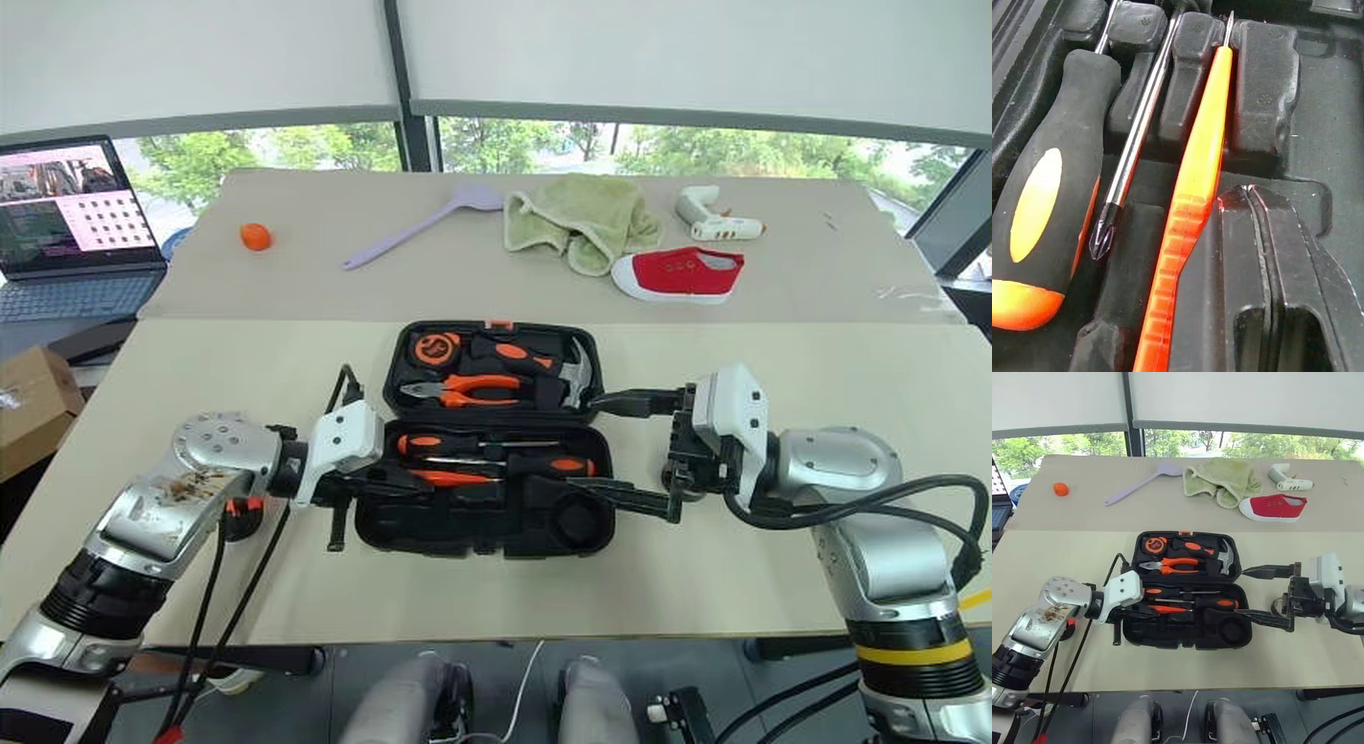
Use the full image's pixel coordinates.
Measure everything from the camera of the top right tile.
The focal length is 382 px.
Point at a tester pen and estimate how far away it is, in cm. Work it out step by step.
Position in the image: (1189, 225)
Edge pixels: (1172, 200), (1210, 210)
Size in pixels = √((1210 − 1172)² + (210 − 200)²) = 39 px
Actual size ≈ 1.0 cm
Distance from the camera = focal length × actual size / size in pixels = 382 × 1.0 / 39 = 9.8 cm
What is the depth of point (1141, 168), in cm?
12.0
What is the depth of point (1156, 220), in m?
0.102
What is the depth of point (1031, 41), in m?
0.116
